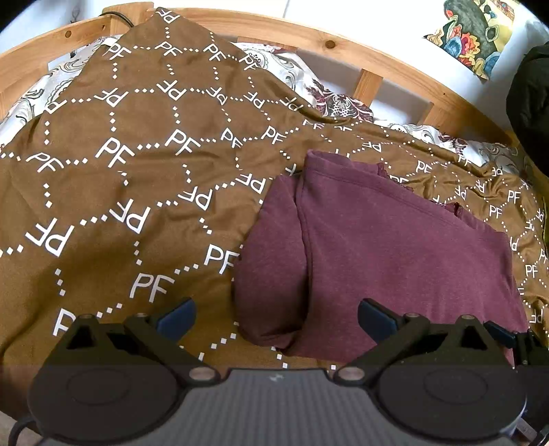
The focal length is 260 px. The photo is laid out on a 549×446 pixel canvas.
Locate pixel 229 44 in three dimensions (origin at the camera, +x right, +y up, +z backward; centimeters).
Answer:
(-7.4, 29.6, -30.1)

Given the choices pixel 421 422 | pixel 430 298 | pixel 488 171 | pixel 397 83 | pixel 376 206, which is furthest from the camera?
pixel 397 83

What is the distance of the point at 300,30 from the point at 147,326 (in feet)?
1.70

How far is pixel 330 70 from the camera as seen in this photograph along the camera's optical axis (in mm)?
435

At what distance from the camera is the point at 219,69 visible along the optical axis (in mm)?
294

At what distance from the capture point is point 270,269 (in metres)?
0.22

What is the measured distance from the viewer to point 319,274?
0.711 feet

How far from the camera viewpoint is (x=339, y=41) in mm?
372

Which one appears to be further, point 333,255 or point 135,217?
point 333,255

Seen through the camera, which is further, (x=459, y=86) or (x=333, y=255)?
(x=459, y=86)

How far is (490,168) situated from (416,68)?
283 millimetres

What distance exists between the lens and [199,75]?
0.880 ft

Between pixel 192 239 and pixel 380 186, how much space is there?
0.742 feet

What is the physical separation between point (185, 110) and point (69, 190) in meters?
0.16

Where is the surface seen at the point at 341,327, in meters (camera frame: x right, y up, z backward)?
(0.052, -0.072, -0.194)

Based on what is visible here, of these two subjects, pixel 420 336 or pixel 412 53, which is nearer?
pixel 420 336

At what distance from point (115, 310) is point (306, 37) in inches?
20.35

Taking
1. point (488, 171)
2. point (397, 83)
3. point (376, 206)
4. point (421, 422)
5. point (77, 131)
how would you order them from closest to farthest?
point (421, 422), point (77, 131), point (376, 206), point (488, 171), point (397, 83)

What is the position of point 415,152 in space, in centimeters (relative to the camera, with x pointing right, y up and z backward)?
(23.9, 14.9, -37.9)

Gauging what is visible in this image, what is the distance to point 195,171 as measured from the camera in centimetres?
25.4

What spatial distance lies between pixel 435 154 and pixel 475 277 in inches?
9.44

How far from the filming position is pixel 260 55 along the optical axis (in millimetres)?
362

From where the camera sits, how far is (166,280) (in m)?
0.19
